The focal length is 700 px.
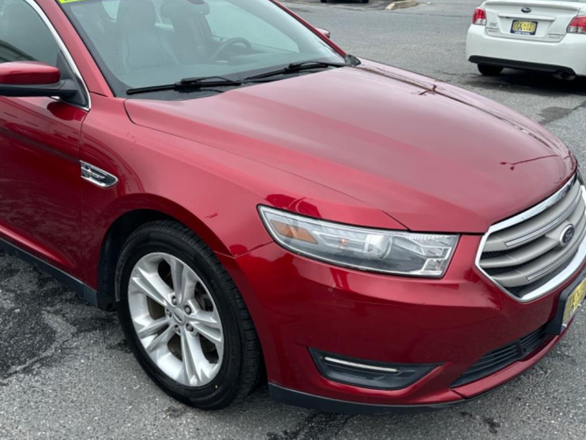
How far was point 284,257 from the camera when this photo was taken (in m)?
2.25

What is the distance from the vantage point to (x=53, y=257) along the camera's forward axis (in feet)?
10.3

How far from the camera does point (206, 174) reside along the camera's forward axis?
7.93 ft

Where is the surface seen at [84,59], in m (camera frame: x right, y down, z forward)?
(-0.89, -0.68, 2.92)

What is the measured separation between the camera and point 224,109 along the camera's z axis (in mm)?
2772

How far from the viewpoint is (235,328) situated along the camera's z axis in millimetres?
2430

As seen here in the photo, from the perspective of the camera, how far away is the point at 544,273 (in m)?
2.51

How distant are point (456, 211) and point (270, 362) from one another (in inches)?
31.5

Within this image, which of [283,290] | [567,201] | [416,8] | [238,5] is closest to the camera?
[283,290]

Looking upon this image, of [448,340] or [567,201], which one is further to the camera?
[567,201]

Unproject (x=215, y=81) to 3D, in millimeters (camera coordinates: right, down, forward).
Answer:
(-340, -610, 3065)

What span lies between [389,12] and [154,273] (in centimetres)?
2072

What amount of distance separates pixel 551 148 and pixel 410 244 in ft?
3.70

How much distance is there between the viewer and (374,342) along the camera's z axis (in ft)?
7.43

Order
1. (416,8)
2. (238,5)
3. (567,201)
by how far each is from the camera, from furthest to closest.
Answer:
1. (416,8)
2. (238,5)
3. (567,201)

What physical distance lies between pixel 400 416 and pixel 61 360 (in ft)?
4.80

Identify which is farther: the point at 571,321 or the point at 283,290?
the point at 571,321

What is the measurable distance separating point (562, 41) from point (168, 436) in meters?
7.63

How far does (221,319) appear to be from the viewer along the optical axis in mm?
2472

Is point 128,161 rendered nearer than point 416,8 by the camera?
Yes

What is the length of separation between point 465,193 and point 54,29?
190cm

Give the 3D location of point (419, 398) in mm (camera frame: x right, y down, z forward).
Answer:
(411, 579, 2365)

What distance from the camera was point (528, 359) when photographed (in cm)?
261
